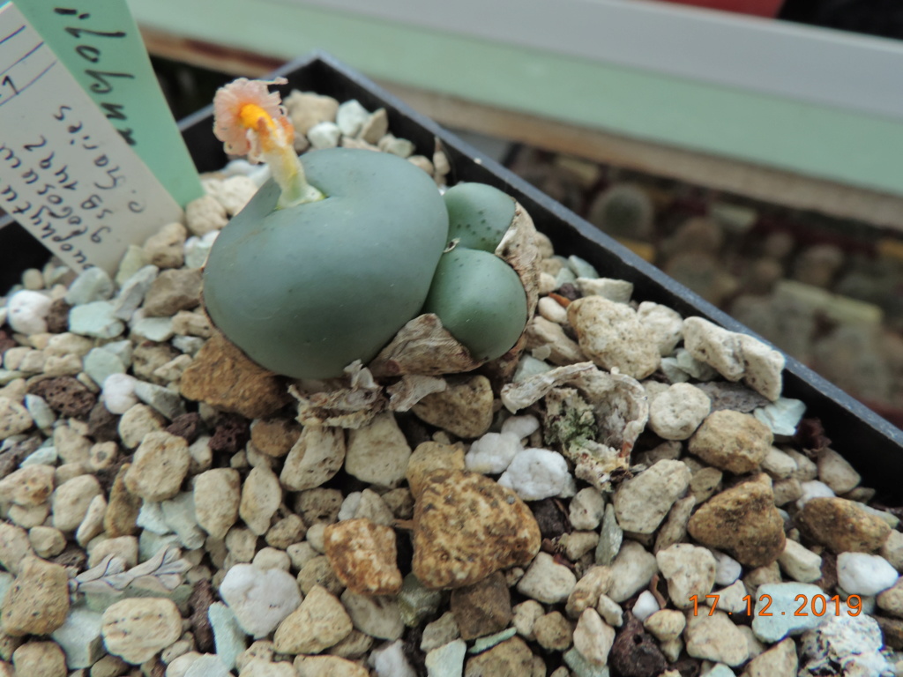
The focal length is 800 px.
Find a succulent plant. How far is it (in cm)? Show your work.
Pixel: (352, 252)
Edge pixels: (235, 217), (526, 306)
Apparent size = sqrt((526 - 235)^2 + (306 - 217)^2) = 304 px
Real size: about 3.6 cm
Distance = focal length * real size / apparent size = 800 * 3.6 / 304 = 9.5 cm
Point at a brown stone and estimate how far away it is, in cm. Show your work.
Pixel: (468, 530)
Edge pixels: (414, 533), (537, 524)
Apparent size = sqrt((537 - 414)^2 + (533 - 524)^2) = 123 px
Real size: about 1.5 cm
Distance = focal length * real size / apparent size = 800 * 1.5 / 123 = 9.8 cm
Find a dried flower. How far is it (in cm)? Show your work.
Pixel: (262, 135)
Edge pixels: (227, 84), (306, 201)
Apparent size = sqrt((306 - 227)^2 + (201 - 84)^2) = 141 px
Real size: about 1.6 cm
Distance = focal length * real size / apparent size = 800 * 1.6 / 141 = 9.1 cm
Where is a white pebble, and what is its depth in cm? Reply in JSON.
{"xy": [259, 597], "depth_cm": 9.8}
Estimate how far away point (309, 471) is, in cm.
10.3
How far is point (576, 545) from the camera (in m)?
0.101
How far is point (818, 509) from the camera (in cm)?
10.5
